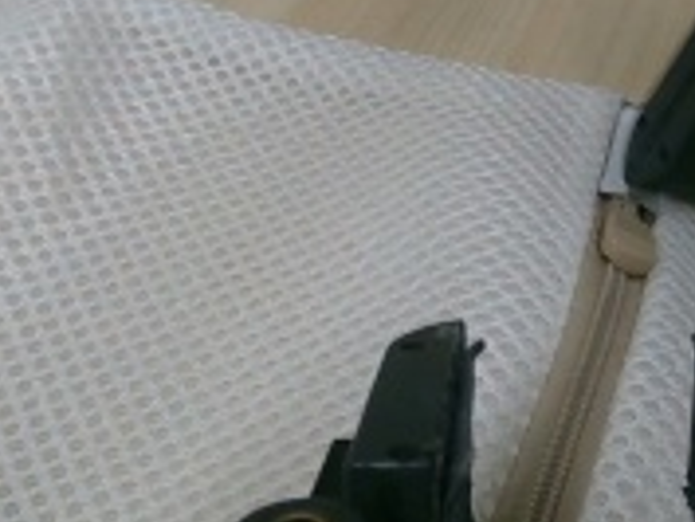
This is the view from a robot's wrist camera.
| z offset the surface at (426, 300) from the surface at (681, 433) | 2.3 cm |
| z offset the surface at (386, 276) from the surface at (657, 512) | 3.4 cm |
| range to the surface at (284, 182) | 18.5 cm |
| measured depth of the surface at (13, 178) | 18.3 cm |
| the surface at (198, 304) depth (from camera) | 16.7 cm |
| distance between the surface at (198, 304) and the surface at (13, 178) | 4.6 cm |
